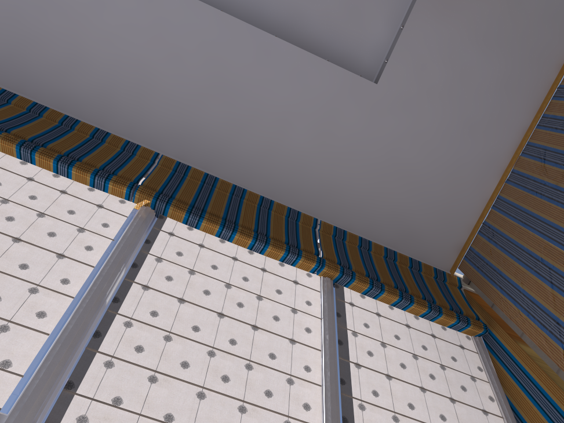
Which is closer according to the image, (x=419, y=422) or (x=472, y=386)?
(x=419, y=422)

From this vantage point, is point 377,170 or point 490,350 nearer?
point 490,350

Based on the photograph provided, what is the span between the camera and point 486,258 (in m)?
4.54

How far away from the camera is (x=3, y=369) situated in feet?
7.83

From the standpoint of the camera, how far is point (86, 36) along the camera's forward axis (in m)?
4.33

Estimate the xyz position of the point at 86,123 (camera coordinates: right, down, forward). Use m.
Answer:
(-1.68, -0.75, 4.45)

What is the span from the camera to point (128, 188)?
3.81m

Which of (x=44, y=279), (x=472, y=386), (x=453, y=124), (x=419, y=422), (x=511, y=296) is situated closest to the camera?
(x=44, y=279)

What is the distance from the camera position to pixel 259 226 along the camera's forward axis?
13.8ft

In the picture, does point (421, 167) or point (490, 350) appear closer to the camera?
point (490, 350)

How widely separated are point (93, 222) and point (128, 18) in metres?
1.85

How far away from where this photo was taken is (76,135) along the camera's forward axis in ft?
14.1

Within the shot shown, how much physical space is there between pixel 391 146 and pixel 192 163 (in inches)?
71.3

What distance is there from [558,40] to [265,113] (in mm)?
2657

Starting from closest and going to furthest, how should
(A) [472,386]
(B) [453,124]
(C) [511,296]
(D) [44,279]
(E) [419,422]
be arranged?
(D) [44,279] < (E) [419,422] < (A) [472,386] < (C) [511,296] < (B) [453,124]

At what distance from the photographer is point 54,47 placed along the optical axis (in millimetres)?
4339

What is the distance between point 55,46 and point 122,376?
3010 mm

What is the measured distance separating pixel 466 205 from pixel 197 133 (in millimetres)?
2605

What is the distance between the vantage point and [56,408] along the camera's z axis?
2.34 metres

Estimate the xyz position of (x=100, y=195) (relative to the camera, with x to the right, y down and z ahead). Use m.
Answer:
(-1.34, -0.12, 3.83)

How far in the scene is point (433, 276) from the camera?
15.9 ft

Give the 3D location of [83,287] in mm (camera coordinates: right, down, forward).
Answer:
(-2246, 865, 5861)

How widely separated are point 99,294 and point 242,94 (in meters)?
2.26
